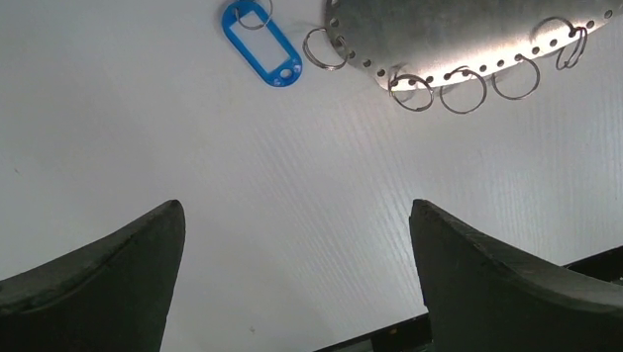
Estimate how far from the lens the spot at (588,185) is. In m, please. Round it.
Somewhere near 0.29 m.
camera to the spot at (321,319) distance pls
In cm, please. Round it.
33 cm, roughly.
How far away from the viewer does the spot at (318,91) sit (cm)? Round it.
About 22 cm.
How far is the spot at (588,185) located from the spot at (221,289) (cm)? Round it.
That's roughly 26 cm.
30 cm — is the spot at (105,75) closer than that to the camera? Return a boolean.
True
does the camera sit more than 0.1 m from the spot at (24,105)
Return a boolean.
True
